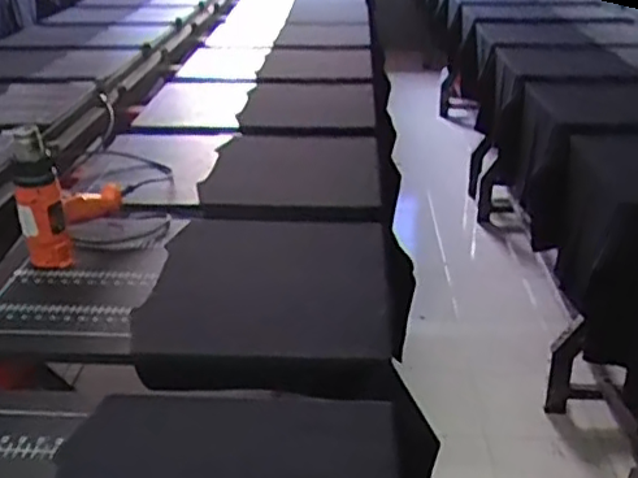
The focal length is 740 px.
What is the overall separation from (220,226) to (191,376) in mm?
328

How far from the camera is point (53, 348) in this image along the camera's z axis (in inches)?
37.60

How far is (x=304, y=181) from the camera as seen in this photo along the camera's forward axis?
1.304 m

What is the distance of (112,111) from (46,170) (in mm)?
744

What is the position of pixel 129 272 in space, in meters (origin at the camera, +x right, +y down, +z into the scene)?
(-0.283, 0.049, 1.102)

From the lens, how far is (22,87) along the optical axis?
6.566 ft

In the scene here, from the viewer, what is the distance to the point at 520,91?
2024 millimetres

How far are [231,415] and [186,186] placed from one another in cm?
69.1

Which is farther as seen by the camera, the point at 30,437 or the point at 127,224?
the point at 127,224

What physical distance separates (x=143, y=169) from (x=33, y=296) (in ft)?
1.493

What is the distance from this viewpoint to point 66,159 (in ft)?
4.780

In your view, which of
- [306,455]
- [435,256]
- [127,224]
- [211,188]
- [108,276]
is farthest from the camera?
[435,256]

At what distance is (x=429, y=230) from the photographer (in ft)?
9.359

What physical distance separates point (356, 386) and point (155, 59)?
4.835 ft

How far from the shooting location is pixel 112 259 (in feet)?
3.720

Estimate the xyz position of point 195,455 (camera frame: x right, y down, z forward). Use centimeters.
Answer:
(-12.7, 22.2, 75.9)

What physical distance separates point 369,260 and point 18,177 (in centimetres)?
52.0

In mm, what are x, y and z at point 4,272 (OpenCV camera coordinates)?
(-471, 50, 1103)

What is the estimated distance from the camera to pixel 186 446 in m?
0.763

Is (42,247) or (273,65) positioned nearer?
(42,247)

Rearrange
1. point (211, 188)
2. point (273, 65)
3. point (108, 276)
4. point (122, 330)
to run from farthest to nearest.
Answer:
point (273, 65) → point (211, 188) → point (108, 276) → point (122, 330)

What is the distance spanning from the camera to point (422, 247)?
2.830 metres

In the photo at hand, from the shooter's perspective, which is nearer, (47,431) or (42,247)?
(47,431)
